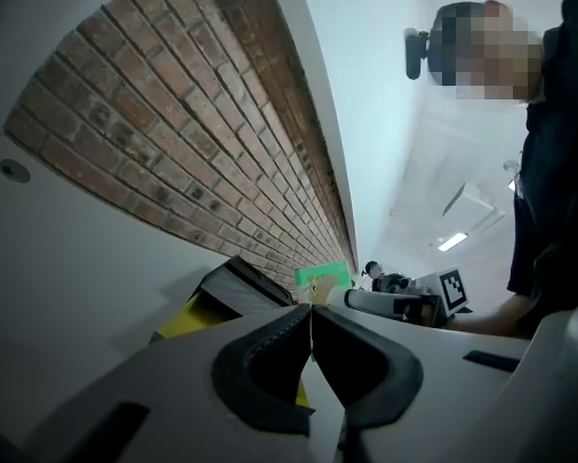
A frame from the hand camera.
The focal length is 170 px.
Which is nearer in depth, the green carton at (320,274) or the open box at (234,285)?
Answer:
green carton
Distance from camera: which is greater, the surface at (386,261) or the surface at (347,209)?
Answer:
surface at (386,261)
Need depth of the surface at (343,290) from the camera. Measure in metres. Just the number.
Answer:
0.22
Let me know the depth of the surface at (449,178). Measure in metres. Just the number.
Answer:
1.99
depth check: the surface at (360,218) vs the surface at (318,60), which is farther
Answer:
surface at (360,218)
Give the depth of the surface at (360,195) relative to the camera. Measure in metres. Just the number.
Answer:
1.22
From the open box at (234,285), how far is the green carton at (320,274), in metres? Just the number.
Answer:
0.22
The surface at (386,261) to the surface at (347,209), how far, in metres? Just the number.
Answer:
3.95
